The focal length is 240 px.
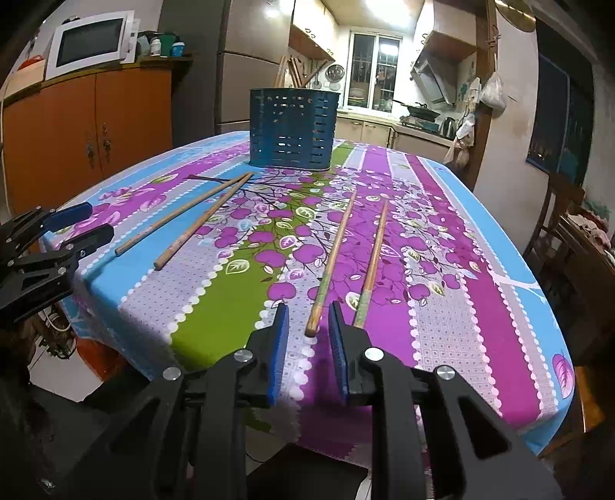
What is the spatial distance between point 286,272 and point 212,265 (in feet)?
0.194

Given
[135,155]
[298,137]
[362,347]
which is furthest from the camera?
[135,155]

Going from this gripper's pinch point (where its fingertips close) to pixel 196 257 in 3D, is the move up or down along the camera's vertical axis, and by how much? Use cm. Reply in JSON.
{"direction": "up", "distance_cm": 3.3}

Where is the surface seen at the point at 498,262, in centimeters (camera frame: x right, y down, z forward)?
(22.5, 0.9, 21.4)

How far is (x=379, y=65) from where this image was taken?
2644 mm

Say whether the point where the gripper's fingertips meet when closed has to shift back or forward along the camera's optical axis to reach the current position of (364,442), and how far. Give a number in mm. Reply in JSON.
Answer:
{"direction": "back", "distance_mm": 44}

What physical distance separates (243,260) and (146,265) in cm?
8.8

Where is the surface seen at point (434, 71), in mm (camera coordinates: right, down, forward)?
(1185, -1729, 1491)

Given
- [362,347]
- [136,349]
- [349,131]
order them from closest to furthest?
[362,347]
[136,349]
[349,131]

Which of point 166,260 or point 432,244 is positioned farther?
point 432,244

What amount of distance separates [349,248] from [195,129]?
1.120 metres

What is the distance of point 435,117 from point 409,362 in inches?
97.59

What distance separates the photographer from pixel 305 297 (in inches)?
6.18

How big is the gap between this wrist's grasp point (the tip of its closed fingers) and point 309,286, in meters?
0.039

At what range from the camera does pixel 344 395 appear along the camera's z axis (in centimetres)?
6.2

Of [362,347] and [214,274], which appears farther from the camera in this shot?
[214,274]

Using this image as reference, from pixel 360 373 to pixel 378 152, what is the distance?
0.668 metres

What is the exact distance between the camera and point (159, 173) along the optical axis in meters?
0.365

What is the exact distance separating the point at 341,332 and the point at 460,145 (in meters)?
1.669

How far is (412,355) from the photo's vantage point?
0.123 metres

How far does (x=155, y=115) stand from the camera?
29.93 inches

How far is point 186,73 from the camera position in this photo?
78.7 cm

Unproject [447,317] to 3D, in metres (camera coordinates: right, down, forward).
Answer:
(0.101, 0.046, 0.148)

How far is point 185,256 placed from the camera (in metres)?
0.180

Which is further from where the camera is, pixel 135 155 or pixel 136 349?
pixel 135 155

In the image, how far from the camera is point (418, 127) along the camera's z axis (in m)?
1.838

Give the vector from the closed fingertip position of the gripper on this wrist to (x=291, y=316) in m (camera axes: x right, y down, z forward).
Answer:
(-0.012, 0.002, 0.014)
